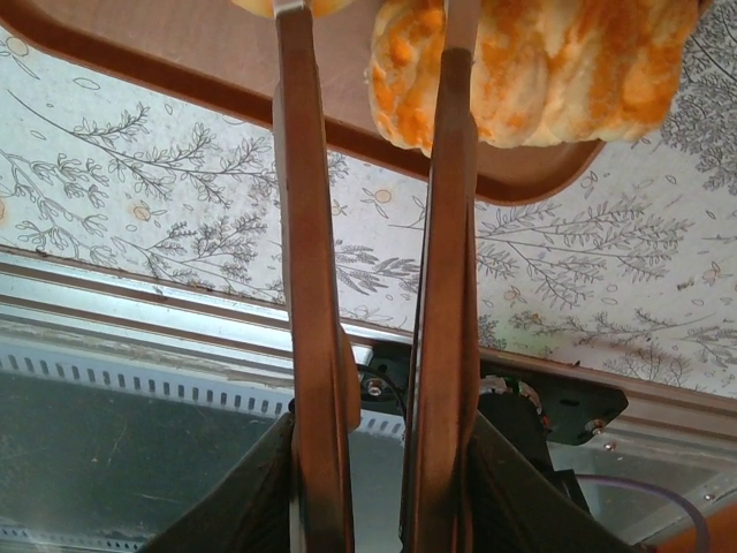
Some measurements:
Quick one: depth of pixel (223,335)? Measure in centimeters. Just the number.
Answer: 30.9
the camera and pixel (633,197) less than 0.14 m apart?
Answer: No
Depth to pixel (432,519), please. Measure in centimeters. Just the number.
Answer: 7.5
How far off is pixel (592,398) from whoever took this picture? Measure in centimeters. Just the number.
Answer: 33.4
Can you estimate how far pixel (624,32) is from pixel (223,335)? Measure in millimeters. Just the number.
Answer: 274
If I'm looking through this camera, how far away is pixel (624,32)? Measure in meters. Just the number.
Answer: 0.143
